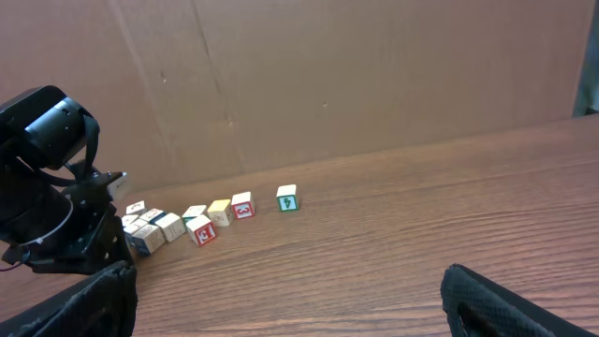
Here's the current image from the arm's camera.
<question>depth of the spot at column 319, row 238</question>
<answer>407mm</answer>
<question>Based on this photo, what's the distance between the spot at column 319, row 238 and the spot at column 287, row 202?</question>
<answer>93mm</answer>
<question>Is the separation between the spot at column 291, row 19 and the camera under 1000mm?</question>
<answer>yes</answer>
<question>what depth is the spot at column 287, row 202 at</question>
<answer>478mm</answer>
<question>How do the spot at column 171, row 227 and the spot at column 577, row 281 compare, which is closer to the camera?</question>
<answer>the spot at column 577, row 281</answer>
